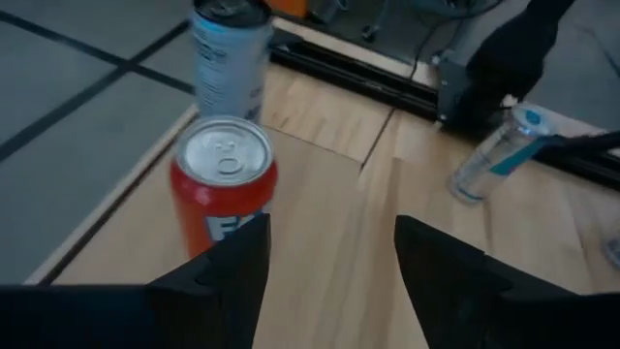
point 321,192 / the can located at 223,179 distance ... 6.7 inches
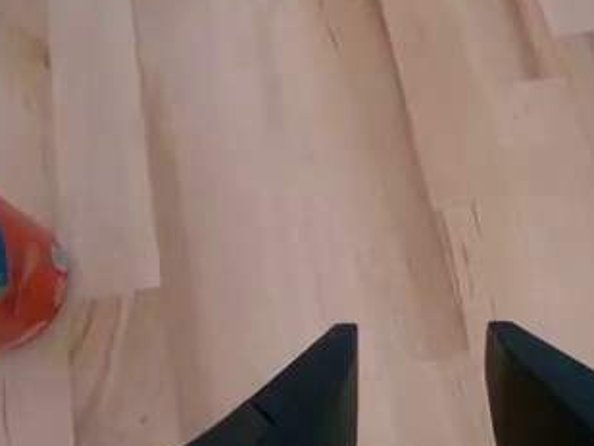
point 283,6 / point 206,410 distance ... 8.8 inches
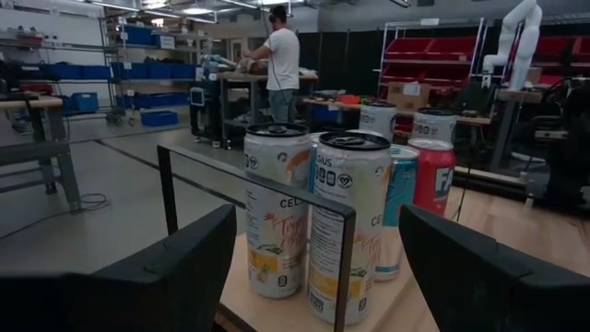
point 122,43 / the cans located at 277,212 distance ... 198.6 inches
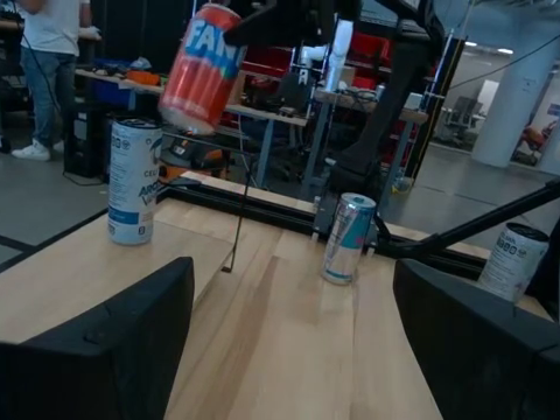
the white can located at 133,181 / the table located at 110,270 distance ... 4.3 inches
